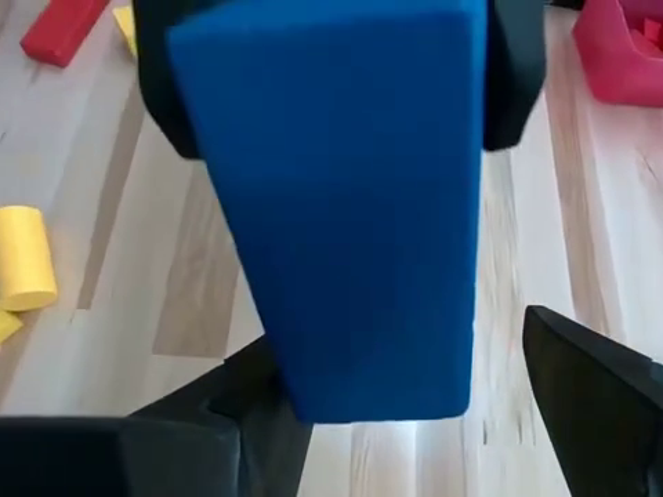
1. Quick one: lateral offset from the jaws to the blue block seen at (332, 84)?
Left by 0.6 inches.
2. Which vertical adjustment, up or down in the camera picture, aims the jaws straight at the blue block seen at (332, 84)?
Up.
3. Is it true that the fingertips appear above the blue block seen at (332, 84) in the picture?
No.
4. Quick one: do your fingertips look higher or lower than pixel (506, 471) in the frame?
Higher.
